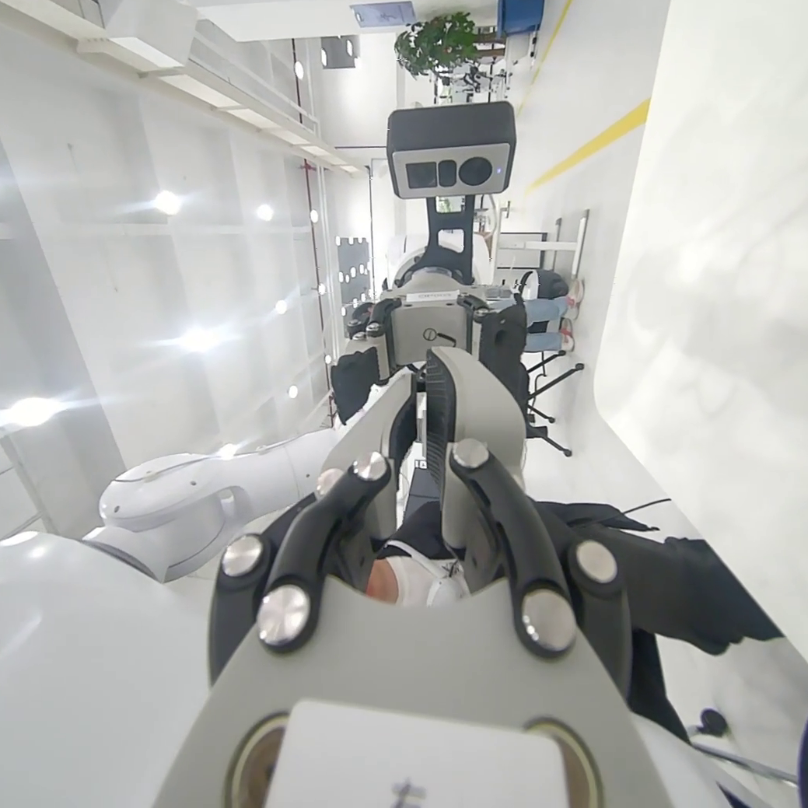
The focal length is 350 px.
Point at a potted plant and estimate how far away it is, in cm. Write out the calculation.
Location: (436, 45)
Endpoints: (397, 59), (476, 33)
Size in the image = sqrt((476 - 397)**2 + (59 - 33)**2) = 83 px
True size ~ 106.5 cm
Distance = focal length * true size / size in the image = 350 * 106.5 / 83 = 449.1 cm
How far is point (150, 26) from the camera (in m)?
3.427
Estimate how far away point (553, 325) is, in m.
2.772
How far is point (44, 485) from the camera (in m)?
3.319
